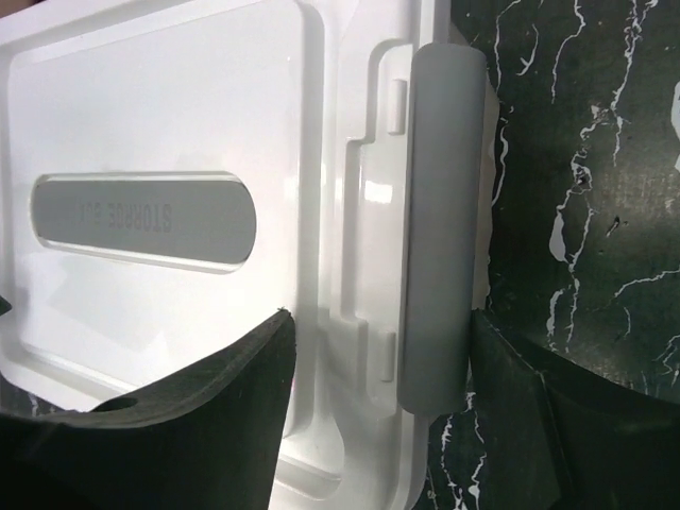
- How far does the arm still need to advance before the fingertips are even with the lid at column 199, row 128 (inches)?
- approx. 3.1 in
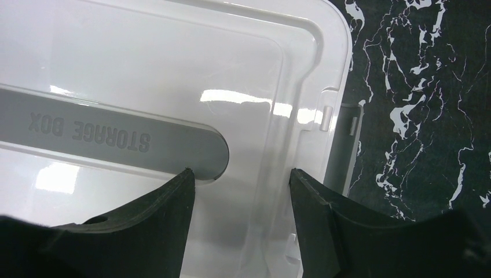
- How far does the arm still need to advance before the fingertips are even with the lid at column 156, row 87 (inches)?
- approx. 1.5 in
